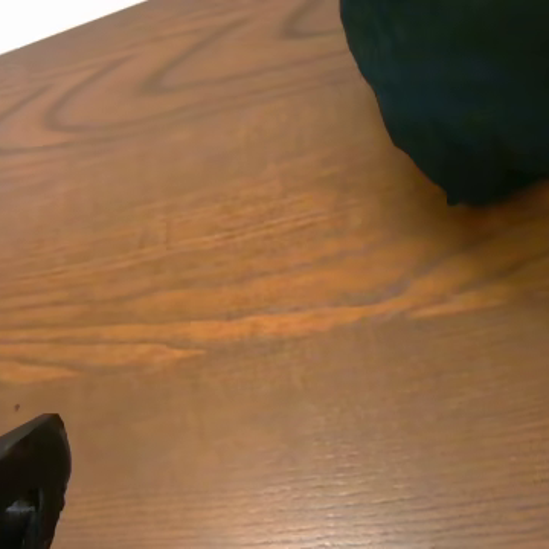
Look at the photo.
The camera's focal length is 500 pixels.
Please say if the dark garment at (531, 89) is on the left or right of the tool. Right.
Identify whether the end effector should move up or down in the wrist image to point at the dark garment. Up.
How much further along its pointing direction must the tool tip go to reach the level of the dark garment? Measure in centimetres. 24.5 cm.
